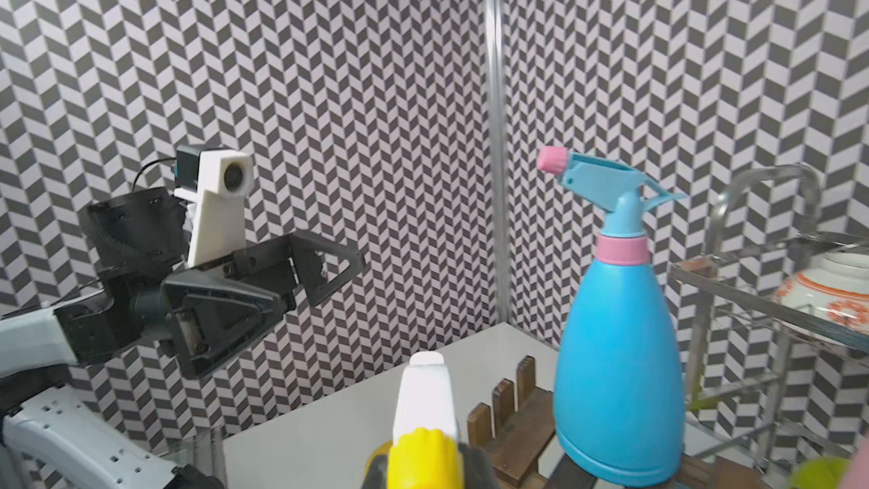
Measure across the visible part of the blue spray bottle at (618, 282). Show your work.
True size ≈ 18.5 cm
Opposite edges: (610, 161), (632, 486)
Size in pixels = √((632 - 610)² + (486 - 161)²) = 326 px
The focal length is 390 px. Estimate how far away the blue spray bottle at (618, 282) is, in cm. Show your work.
Distance = focal length · true size / size in pixels = 390 · 18.5 / 326 = 22.1 cm
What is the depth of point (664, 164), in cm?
59.7
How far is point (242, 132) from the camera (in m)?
0.69
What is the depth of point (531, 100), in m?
0.79
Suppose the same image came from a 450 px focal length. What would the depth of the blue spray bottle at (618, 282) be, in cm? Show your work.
Distance = focal length · true size / size in pixels = 450 · 18.5 / 326 = 25.5 cm
